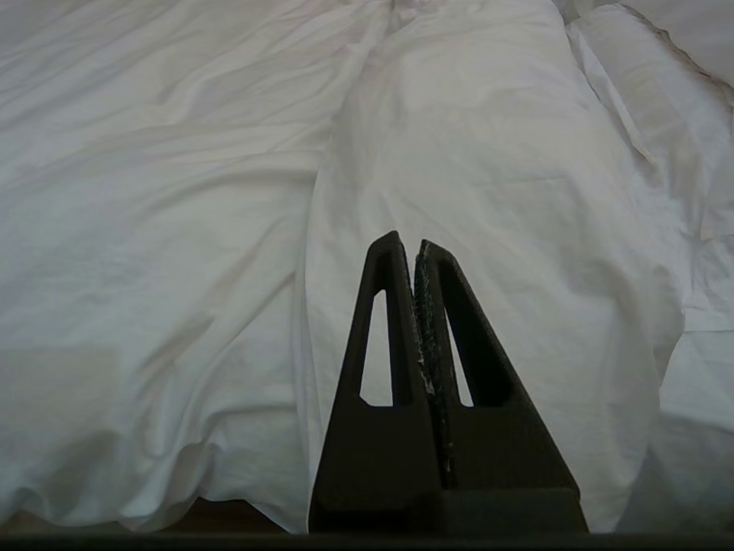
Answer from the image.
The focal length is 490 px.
<question>Which has the larger depth value, the surface at (379, 62) or the surface at (154, 350)?</question>
<answer>The surface at (379, 62), it's more distant.</answer>
<question>From where the camera stands, is the surface at (493, 112) or the surface at (601, 121) closer?</question>
<answer>Looks like the surface at (493, 112).</answer>
<question>Need to know how much deeper the surface at (412, 30) is than the surface at (36, 383).</question>
<answer>The surface at (412, 30) sits 14.8 inches further back.</answer>
<question>Give the depth of the surface at (634, 263) relative to the camera.</question>
<answer>About 14.5 inches from the camera.</answer>
<question>The surface at (601, 121) to the surface at (36, 383), how far?</question>
<answer>Close to 27.2 inches.</answer>
<question>How far do you reckon the surface at (493, 112) is from the surface at (379, 62)?</question>
<answer>That's roughly 8.5 inches.</answer>
